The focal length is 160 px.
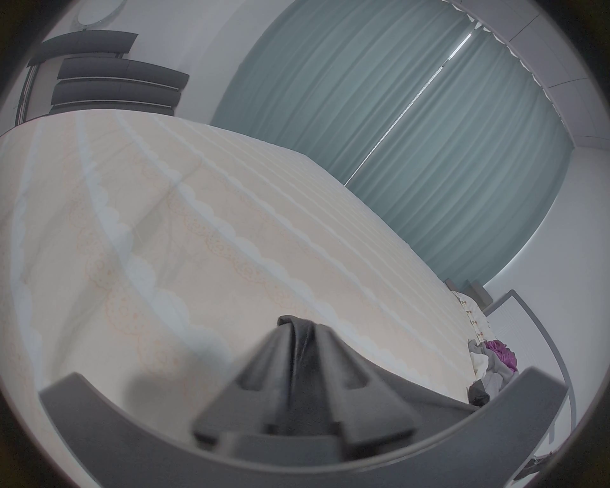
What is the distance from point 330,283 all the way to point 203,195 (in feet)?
0.537

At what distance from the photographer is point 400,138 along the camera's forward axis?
105.0cm

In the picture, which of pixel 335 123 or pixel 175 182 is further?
pixel 335 123

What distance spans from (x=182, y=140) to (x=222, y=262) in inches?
9.83

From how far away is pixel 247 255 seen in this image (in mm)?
132

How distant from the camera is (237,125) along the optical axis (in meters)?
1.511

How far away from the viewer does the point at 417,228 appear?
1.236 metres

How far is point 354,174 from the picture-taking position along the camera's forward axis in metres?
1.280

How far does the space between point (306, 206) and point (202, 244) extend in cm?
22.0

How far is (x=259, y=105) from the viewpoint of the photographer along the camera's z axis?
1.341 meters

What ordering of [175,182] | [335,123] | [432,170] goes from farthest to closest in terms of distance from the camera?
[335,123] → [432,170] → [175,182]

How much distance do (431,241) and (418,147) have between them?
0.788 meters

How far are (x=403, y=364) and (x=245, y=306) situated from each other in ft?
0.596

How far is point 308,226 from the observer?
0.246m

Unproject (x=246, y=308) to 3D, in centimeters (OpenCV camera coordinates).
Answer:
(-3.7, 4.2, 10.0)

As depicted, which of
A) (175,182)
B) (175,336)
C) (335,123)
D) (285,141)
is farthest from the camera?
(285,141)

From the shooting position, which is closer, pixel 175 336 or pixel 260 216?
pixel 175 336

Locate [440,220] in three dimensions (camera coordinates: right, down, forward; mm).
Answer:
(1144, -196, 1142)

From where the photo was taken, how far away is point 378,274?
28.1 cm

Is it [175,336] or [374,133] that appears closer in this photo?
[175,336]

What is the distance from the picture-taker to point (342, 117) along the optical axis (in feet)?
3.764

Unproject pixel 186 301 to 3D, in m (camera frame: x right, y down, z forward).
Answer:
(-0.066, 0.033, 0.078)

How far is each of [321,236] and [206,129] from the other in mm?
392
